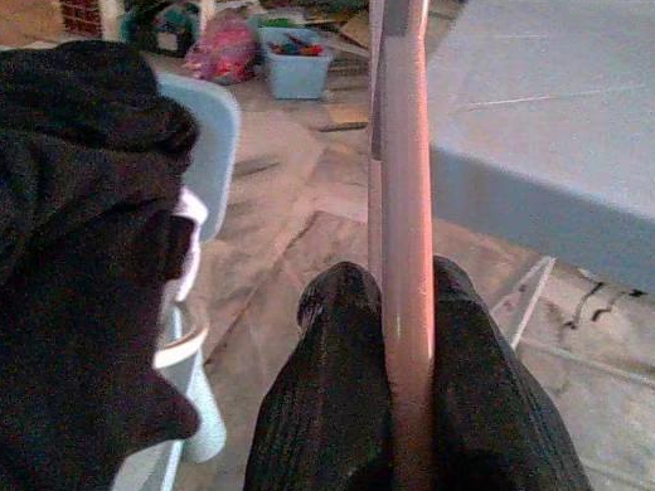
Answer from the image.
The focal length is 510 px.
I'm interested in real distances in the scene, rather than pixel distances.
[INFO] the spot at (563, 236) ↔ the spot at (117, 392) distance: 0.25m
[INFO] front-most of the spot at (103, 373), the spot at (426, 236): the spot at (426, 236)
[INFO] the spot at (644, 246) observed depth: 0.23m
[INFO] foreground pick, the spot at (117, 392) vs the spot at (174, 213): the spot at (117, 392)
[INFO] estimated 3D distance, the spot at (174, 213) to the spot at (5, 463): 0.18m
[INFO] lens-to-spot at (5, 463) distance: 0.25m
